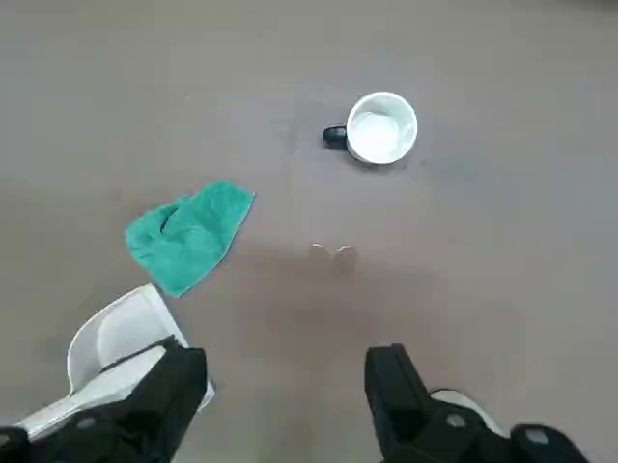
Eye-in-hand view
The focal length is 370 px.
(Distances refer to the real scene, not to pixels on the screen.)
<question>distance from pixel column 246, row 61 to pixel column 533, row 359? Tell me briefly.</question>
<answer>Somewhere around 0.688 meters.</answer>
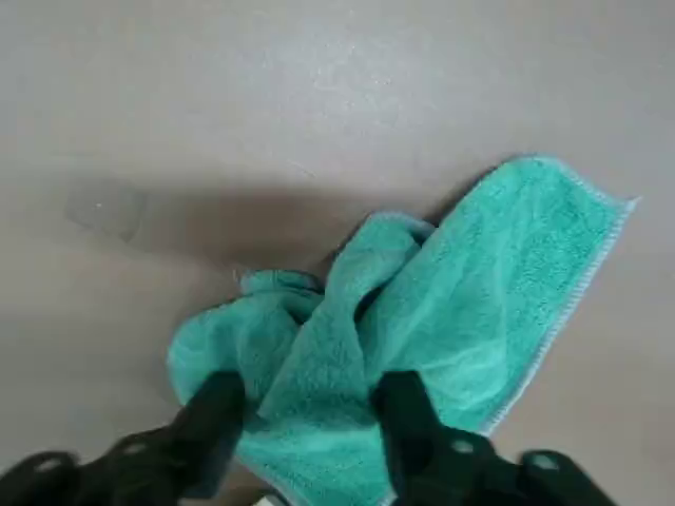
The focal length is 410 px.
<question>distance from pixel column 266, row 25 to pixel column 520, row 405? Tell me briefly.</question>
<answer>Somewhere around 0.215 meters.</answer>
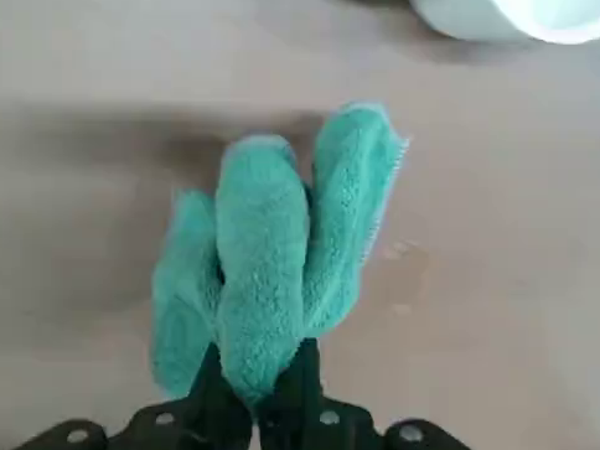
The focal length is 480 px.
<question>distance from pixel column 140, row 171 to pixel column 461, row 75? Tell me briefly.</question>
<answer>Somewhere around 0.206 meters.</answer>
